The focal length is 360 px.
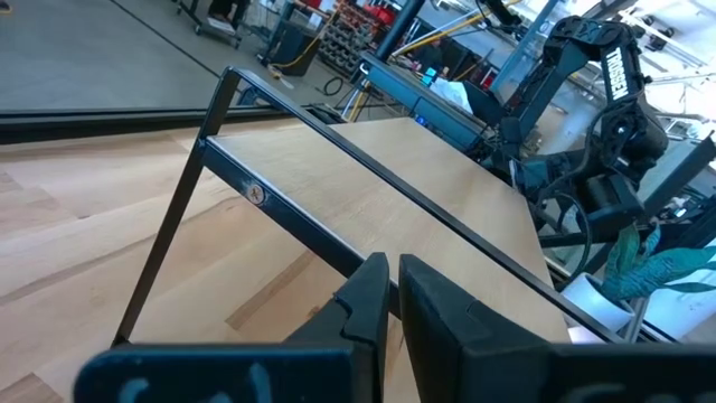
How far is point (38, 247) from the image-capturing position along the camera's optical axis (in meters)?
0.27

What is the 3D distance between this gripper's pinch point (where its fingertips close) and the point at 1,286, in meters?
0.28

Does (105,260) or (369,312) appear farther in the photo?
(105,260)

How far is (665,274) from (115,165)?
0.79 meters

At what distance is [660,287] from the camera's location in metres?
0.58

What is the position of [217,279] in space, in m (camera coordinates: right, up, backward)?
(-0.132, -0.068, -0.332)

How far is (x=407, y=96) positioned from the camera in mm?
1070

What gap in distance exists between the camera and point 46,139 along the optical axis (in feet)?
1.19

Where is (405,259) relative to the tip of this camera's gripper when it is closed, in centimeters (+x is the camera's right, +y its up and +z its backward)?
(0.2, 0.4, 0.9)

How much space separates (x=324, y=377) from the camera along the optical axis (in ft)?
0.12

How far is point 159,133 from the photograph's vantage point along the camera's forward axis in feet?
1.57

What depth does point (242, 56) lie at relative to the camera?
353.6cm

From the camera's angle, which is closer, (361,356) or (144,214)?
(361,356)

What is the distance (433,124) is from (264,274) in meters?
0.80

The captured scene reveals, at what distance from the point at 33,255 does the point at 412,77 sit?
1113 mm

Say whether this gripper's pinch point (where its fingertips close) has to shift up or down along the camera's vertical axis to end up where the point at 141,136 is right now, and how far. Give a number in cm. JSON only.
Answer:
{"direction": "up", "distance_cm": 10.7}

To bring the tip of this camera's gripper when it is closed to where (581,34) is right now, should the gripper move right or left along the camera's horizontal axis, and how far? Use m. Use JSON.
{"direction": "right", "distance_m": 0.359}

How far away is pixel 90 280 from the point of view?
0.27 metres

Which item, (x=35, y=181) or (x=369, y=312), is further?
(x=35, y=181)

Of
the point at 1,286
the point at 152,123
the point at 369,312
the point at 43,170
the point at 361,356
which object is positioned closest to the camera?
the point at 361,356

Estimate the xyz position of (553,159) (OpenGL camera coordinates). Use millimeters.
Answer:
(288, 69, -539)

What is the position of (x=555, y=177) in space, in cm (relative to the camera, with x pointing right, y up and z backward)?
(28.4, 4.1, -52.6)

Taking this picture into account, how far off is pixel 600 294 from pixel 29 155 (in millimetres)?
803

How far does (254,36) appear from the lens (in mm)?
3796

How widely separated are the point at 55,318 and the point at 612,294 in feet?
2.45

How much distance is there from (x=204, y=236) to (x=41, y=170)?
15.4 centimetres

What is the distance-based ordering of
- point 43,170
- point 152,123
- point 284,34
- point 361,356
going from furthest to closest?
point 284,34 → point 152,123 → point 43,170 → point 361,356
